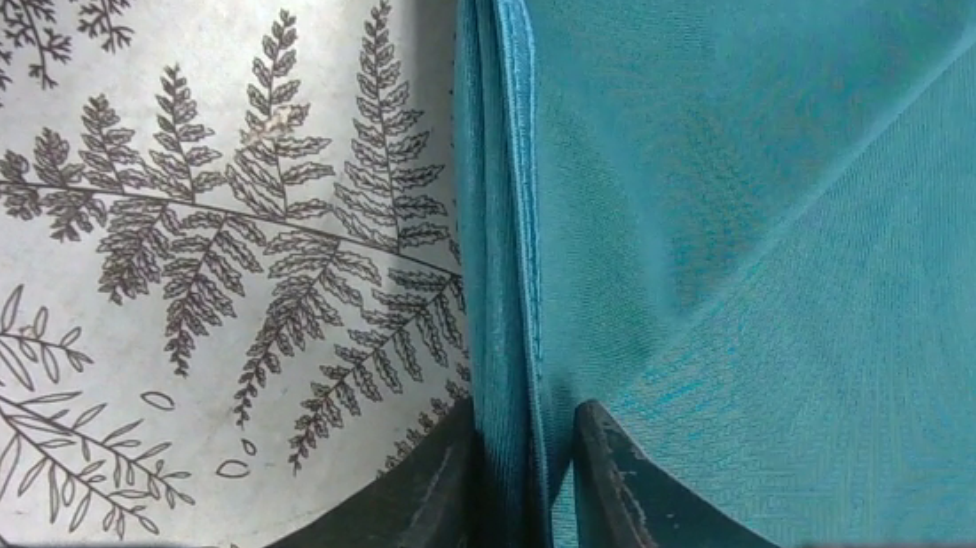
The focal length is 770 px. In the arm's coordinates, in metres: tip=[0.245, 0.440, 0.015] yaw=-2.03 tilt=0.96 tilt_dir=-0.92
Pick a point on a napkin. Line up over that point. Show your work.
Napkin: pixel (767, 210)
Going straight down, the gripper lands at: (528, 418)
Gap right in the picture ~ 0.074 m
Gap up in the picture ~ 0.043 m
Picture right, in the arm's axes = (cos(yaw), sin(yaw)) = (cos(-2.03), sin(-2.03)) = (-0.443, -0.896)
Picture up, in the arm's axes = (-sin(yaw), cos(yaw)) = (0.896, -0.443)
Move = gap right * picture right + gap up * picture up = 0.074 * (-0.443, -0.896) + 0.043 * (0.896, -0.443) = (0.006, -0.085) m
Target = tip + move = (0.245, 0.440) + (0.006, -0.085) = (0.251, 0.355) m
Distance to move = sqrt(0.006**2 + (-0.085)**2) = 0.085 m
Lined up already (within 0.02 m)? 0.085 >= 0.02, so no
